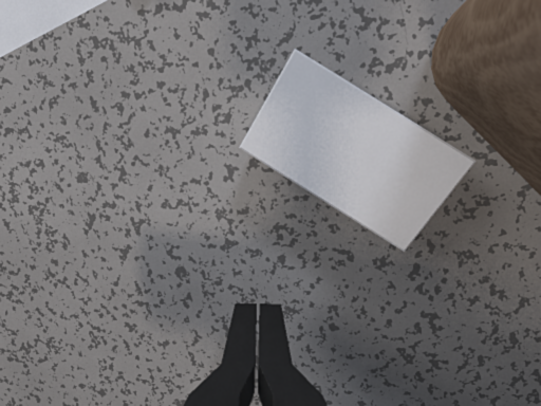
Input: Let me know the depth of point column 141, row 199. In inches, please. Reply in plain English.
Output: From the lens, point column 141, row 199 is about 5.2 in away.
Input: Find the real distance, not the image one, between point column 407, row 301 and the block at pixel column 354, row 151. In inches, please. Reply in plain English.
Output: Straight-line distance, point column 407, row 301 to the block at pixel column 354, row 151: 2.6 in.
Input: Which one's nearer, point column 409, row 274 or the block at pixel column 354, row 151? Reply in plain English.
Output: Of point column 409, row 274 and the block at pixel column 354, row 151, the lower depth value goes to the block at pixel column 354, row 151.
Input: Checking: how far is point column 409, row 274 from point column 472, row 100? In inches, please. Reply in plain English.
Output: As the crow flies, point column 409, row 274 to point column 472, row 100 is 2.5 in.
